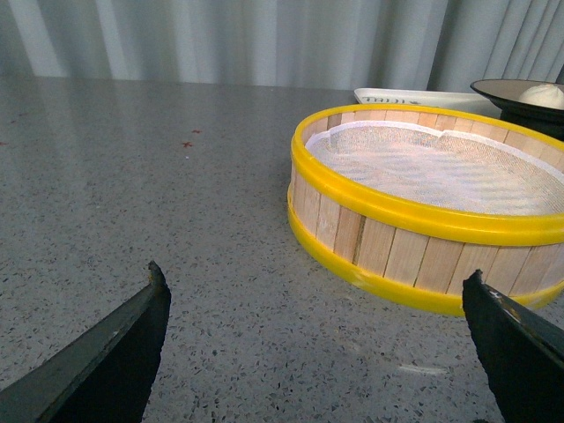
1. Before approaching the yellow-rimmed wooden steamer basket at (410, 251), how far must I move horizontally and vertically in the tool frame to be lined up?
right by 6.2 centimetres, then down by 4.5 centimetres
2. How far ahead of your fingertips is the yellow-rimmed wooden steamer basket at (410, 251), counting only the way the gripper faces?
roughly 8.2 centimetres
